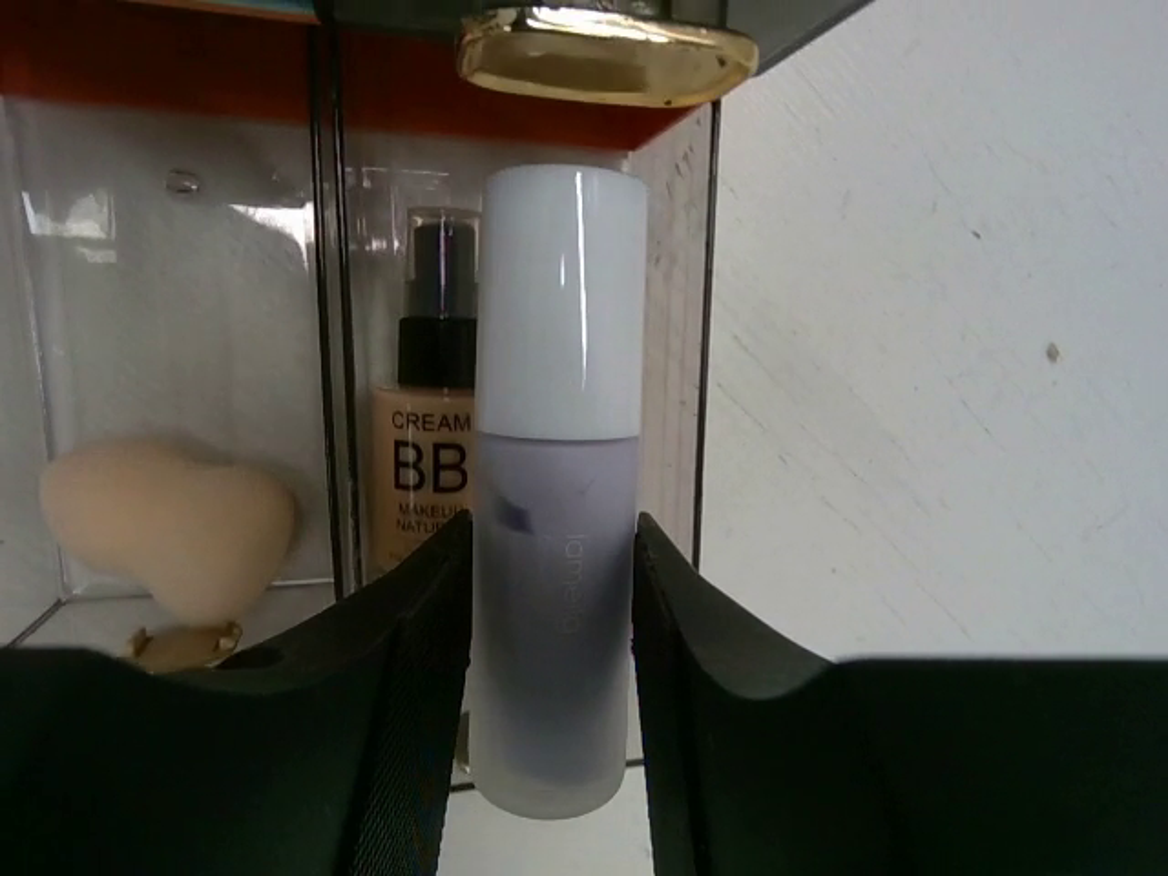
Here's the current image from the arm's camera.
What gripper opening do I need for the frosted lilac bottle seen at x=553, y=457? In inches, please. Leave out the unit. 1
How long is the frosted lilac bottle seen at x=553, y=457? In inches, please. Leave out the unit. 5
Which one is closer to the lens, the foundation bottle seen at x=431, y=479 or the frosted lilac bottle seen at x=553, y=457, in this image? frosted lilac bottle
